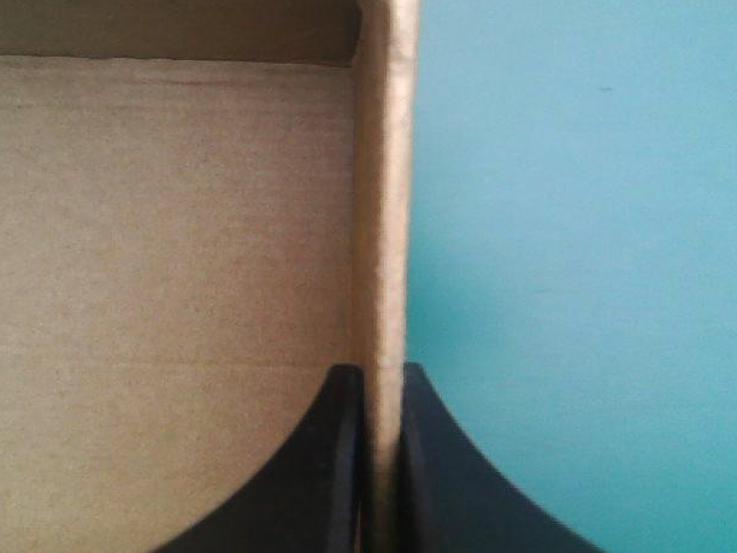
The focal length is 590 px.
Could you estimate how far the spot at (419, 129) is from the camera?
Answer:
About 7.6 inches.
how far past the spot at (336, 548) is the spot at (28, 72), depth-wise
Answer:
About 4.8 inches.
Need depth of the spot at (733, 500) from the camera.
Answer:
About 8.3 inches.
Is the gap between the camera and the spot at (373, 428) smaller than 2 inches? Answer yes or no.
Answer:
No.
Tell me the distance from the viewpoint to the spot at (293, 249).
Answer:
About 7.3 inches.
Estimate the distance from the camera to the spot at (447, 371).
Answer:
About 8.0 inches.
